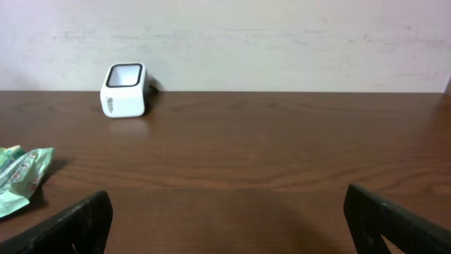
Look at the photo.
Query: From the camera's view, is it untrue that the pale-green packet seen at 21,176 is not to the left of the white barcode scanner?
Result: yes
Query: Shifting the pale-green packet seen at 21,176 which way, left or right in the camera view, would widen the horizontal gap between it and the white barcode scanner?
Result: left
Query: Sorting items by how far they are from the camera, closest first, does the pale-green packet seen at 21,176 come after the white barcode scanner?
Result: no
